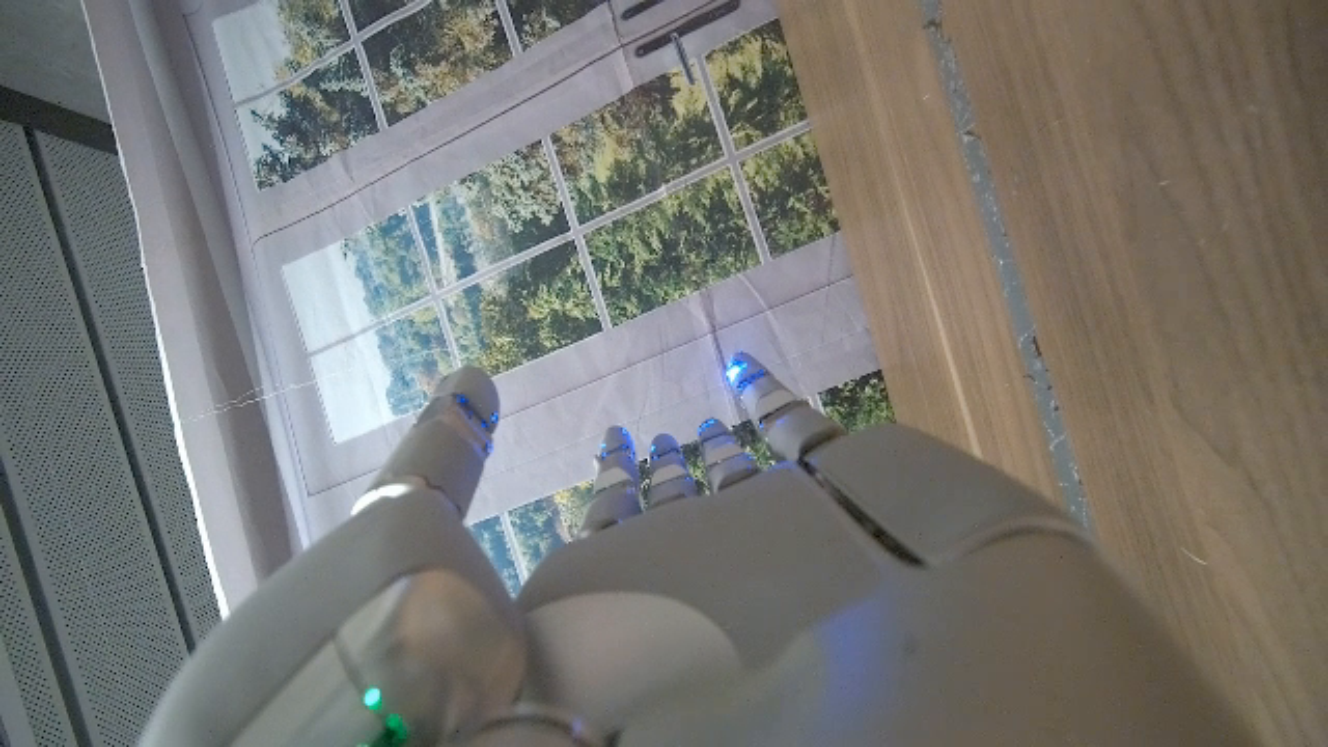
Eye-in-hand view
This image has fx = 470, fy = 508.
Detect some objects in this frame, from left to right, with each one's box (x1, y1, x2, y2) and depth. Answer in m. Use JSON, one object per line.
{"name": "gray perforated panel", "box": [37, 135, 220, 639], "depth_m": 1.087}
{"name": "window print curtain", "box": [214, 0, 598, 189], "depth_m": 0.618}
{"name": "window print curtain", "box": [282, 21, 838, 442], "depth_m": 0.543}
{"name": "wooden panel", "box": [782, 0, 1062, 502], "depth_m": 0.347}

